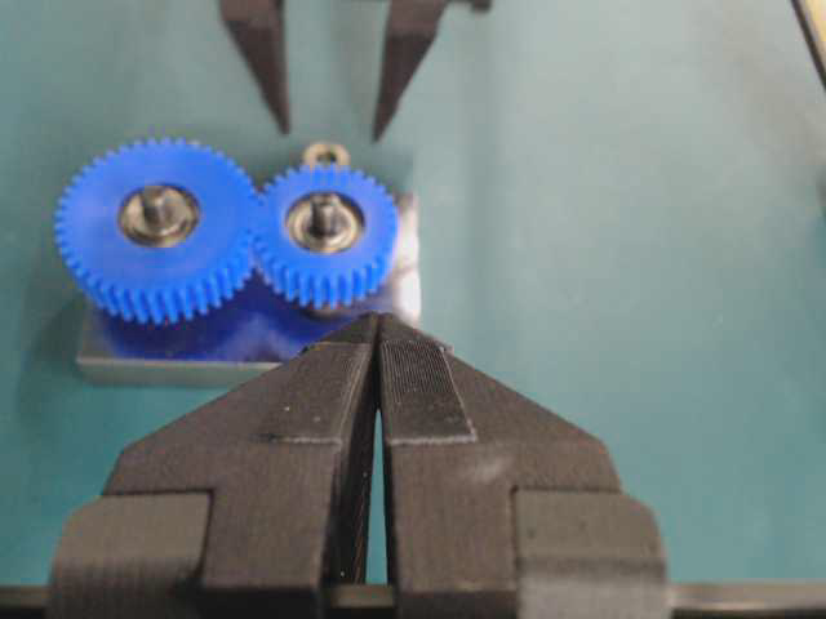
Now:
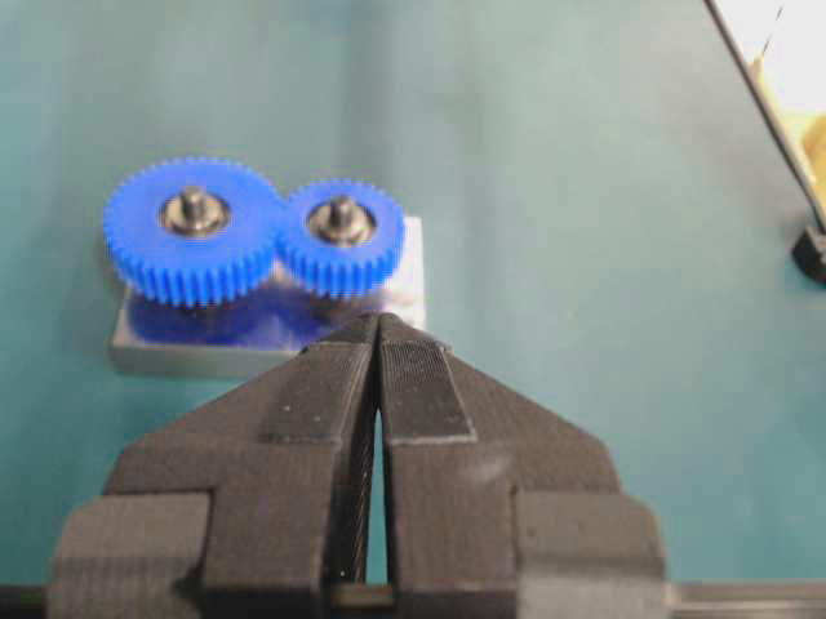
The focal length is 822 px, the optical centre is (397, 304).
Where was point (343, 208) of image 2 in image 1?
[327, 210]
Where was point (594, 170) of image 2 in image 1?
[614, 116]
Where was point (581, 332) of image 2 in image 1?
[595, 319]
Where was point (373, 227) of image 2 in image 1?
[361, 227]
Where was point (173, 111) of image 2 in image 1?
[139, 54]
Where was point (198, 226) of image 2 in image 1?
[164, 231]
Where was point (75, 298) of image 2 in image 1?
[37, 295]
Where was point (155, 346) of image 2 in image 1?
[124, 362]
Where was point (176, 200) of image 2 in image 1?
[136, 202]
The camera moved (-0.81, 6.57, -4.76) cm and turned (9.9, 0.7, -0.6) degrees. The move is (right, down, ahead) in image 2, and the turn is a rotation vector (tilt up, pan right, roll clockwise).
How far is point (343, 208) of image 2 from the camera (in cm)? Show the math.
Match in image 1: (327, 210)
Lens distortion: small
With the camera's turn undone = (327, 210) rotated by (-9.9, -0.7, 0.6) degrees = (317, 352)
Disparity in y = 352 - 208 = 144 px
Pixels from centre = 352 - 304 = 48 px
Depth = (focal length · move down - pixels from centre · move ahead) / disparity = (822 · 6.57 - 48 · (-4.76)) / 144 = (5400.54 - (-228.48)) / 144 = 5629.02 / 144 = 39.1 cm
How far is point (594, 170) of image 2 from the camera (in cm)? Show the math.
Match in image 1: (614, 116)
Lens distortion: small
With the camera's turn undone = (614, 116) rotated by (-9.9, -0.7, 0.6) degrees = (599, 264)
Disparity in y = 264 - 170 = 94 px
Pixels from centre = 264 - 304 = -40 px
Depth = (focal length · move down - pixels from centre · move ahead) / disparity = (822 · 6.57 - (-40) · (-4.76)) / 94 = (5400.54 - 190.4) / 94 = 5210.14 / 94 = 55.4 cm
